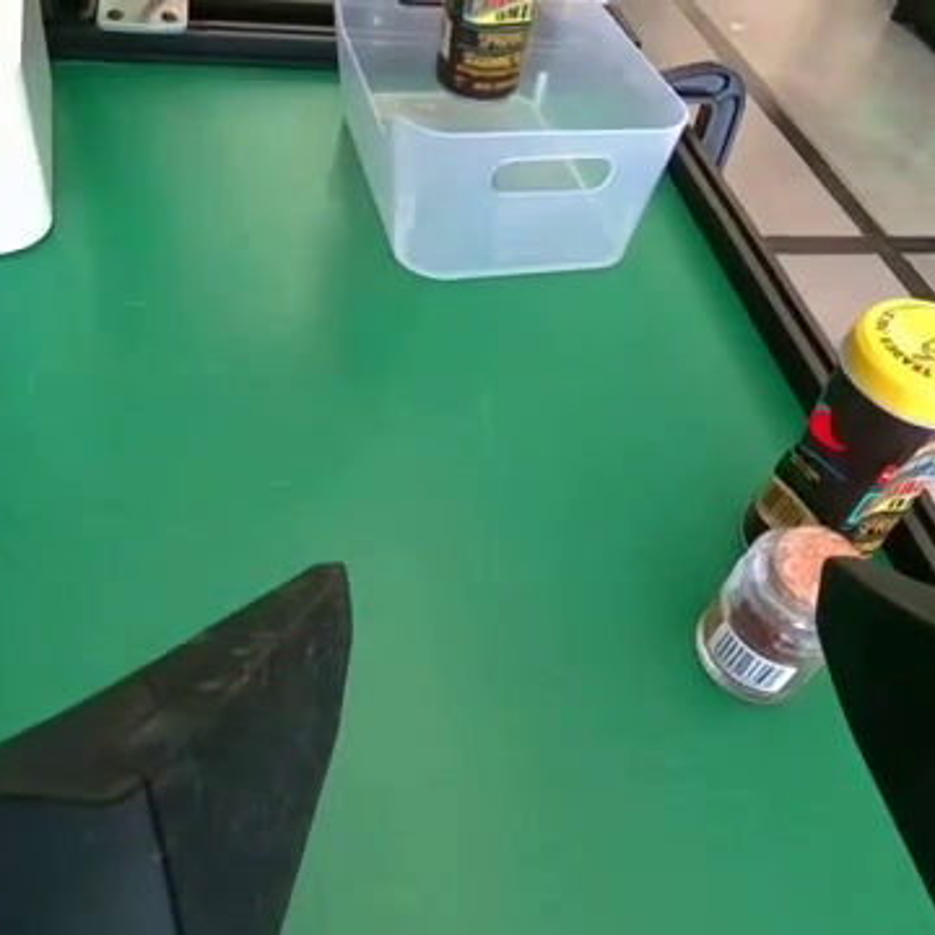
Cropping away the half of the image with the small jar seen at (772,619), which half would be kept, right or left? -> Left.
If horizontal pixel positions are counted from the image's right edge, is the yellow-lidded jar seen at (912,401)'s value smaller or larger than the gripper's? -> Smaller.
